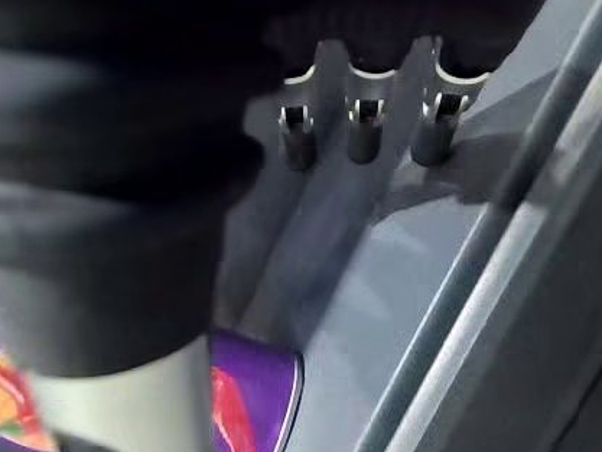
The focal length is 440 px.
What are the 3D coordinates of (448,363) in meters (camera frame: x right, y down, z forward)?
(0.040, 0.037, 0.117)

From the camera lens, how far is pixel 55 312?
5.8 cm

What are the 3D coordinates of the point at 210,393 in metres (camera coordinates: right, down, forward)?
(-0.017, 0.031, 0.080)

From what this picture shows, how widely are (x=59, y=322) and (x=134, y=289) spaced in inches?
0.48

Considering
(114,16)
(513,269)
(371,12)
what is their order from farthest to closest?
(513,269) > (371,12) > (114,16)

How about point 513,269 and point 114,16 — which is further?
point 513,269

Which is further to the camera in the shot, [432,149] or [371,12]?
[432,149]

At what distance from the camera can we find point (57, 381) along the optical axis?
0.066 metres

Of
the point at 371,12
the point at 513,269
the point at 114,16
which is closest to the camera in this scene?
the point at 114,16

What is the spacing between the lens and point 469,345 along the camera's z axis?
115 millimetres

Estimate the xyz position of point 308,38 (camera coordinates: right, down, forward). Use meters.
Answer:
(0.001, -0.030, 0.073)

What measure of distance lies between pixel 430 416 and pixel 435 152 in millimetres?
86

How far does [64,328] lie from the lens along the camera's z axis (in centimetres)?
6.0

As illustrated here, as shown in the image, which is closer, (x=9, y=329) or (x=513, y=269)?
(x=9, y=329)

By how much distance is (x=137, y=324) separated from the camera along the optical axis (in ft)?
0.205

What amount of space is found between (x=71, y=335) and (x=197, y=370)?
0.021 meters

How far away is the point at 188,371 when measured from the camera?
2.81 inches

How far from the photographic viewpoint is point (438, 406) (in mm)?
116

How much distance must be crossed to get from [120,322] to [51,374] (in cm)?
1.6

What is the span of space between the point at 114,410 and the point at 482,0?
0.088m

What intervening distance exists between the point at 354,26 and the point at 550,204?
2.77 inches

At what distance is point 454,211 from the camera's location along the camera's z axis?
0.136 m

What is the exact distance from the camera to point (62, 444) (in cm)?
7.3
